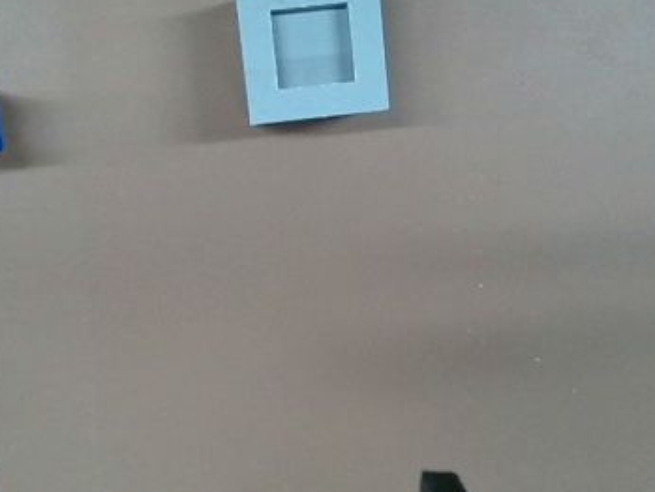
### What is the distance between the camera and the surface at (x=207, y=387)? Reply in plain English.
Estimated at 56.2cm.

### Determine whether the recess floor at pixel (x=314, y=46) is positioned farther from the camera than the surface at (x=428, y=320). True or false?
False.

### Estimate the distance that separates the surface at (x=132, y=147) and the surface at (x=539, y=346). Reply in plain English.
That's roughly 35.5cm.

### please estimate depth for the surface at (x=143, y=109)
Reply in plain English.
I'd estimate 51.8cm.

